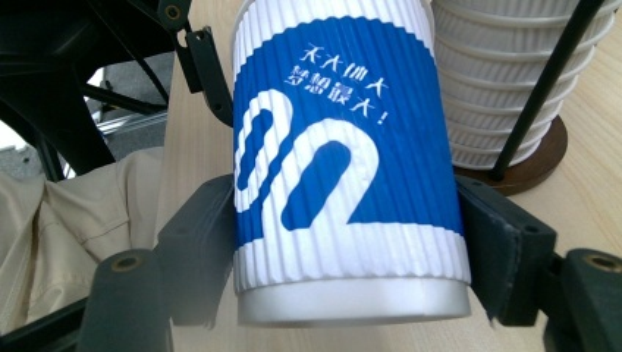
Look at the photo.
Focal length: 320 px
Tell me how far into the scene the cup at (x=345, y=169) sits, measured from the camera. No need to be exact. Approx. 6 cm.
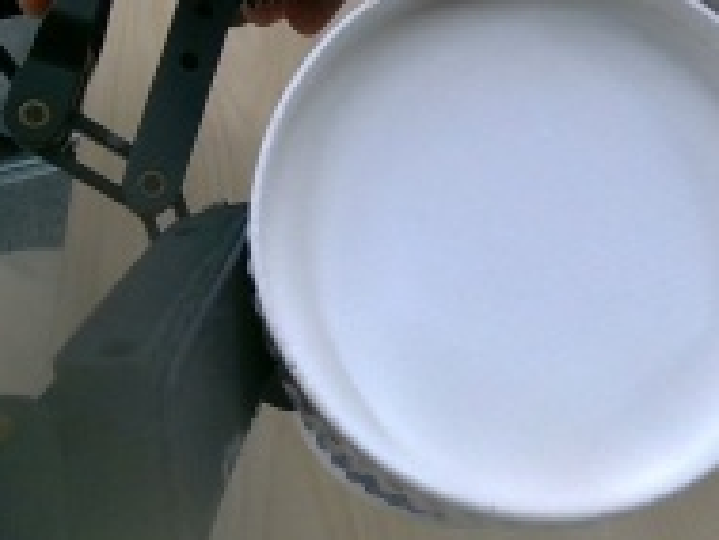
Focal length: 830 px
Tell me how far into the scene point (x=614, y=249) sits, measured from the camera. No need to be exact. Approx. 8 cm.
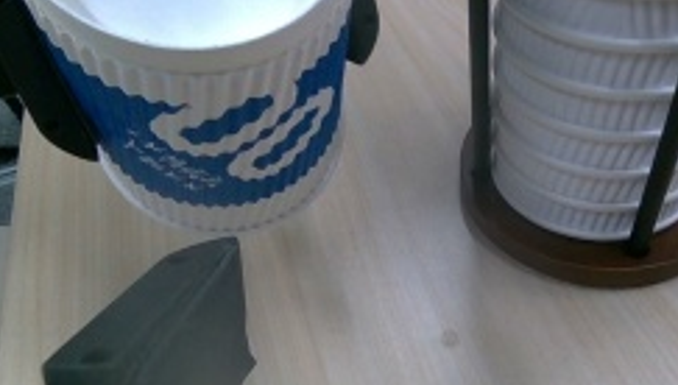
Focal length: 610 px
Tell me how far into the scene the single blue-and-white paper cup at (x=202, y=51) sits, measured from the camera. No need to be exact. Approx. 10 cm.
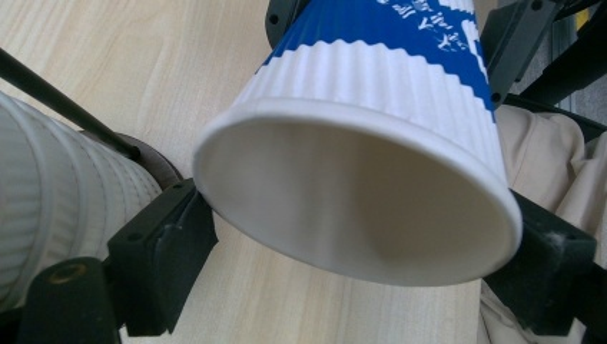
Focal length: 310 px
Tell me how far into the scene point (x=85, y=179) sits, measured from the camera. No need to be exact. Approx. 9 cm.
